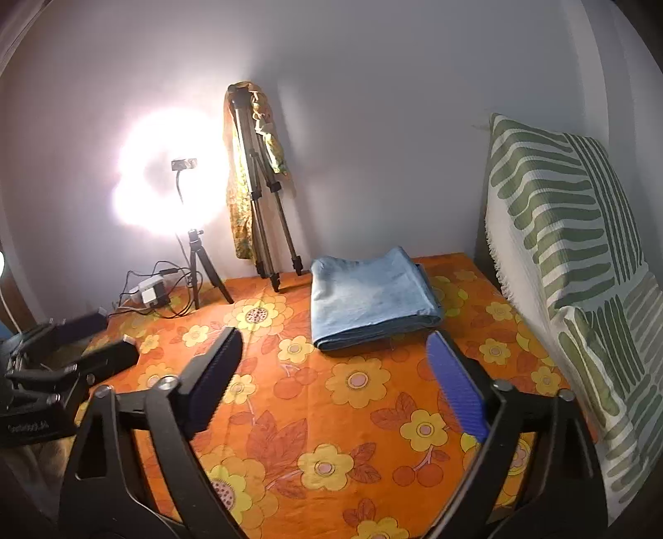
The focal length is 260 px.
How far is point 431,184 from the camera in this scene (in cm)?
61.1

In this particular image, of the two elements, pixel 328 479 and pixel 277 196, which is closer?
pixel 328 479

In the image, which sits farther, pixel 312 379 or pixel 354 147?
pixel 354 147

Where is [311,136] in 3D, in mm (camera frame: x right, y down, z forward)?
(-48, -293, 547)

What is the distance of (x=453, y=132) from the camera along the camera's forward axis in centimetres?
54.3

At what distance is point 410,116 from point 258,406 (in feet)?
2.234

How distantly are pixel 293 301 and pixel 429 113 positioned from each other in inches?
22.38

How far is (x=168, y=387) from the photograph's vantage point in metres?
0.064

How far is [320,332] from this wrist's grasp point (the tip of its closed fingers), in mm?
329

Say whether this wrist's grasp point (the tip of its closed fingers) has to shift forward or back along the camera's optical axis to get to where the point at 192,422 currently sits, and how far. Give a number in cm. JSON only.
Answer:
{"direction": "back", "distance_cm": 6.9}

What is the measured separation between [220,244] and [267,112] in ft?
1.238

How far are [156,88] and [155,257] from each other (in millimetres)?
501

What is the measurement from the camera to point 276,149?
0.489m

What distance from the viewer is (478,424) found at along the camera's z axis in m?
0.060

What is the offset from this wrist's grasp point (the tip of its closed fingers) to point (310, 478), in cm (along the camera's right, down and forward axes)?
(-2.8, 24.3, 11.2)

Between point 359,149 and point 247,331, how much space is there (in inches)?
19.13

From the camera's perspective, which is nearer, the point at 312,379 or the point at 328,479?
the point at 328,479

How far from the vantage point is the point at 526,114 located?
1.606 ft

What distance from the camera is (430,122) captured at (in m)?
0.532

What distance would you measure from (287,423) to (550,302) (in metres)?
0.539

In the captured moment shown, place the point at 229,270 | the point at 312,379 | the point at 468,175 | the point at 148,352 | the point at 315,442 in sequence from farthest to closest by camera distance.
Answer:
the point at 229,270, the point at 468,175, the point at 148,352, the point at 312,379, the point at 315,442

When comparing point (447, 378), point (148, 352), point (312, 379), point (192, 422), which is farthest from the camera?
point (148, 352)

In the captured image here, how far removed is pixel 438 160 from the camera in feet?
1.906

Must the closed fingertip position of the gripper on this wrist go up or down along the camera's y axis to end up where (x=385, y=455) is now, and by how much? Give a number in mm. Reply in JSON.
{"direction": "down", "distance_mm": 219}

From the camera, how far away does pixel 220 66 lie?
1.423 feet

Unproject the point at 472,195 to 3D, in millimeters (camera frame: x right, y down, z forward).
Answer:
(395, -185, 626)

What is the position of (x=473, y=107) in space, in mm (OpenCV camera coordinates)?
(367, -402, 502)
